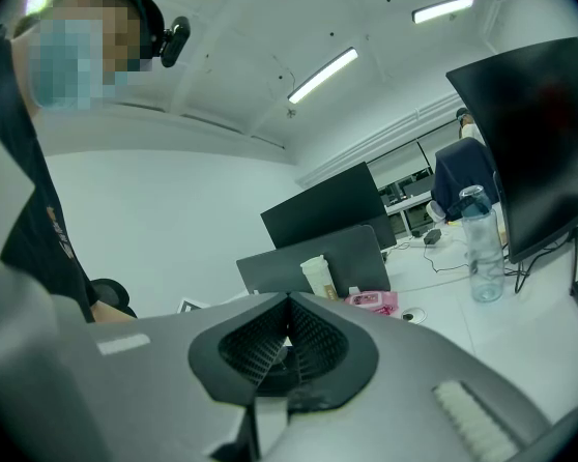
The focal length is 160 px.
[request] Who is nearer to the camera, the surface at 192,206 or the surface at 308,144?
[reply] The surface at 192,206.
[request] Estimate the distance between the camera and the surface at 254,234.
[reply] About 2.2 m.
[request] Checking: how far is the surface at 347,162 from my camera right now?
[reply] About 2.9 m.
[request] Taking the surface at 424,305 as the reference, how far behind it is the surface at 211,143 in depth?
[reply] About 1.8 m.
[request] At what distance from the camera does the surface at 318,138 appear?
[reply] About 3.1 m.
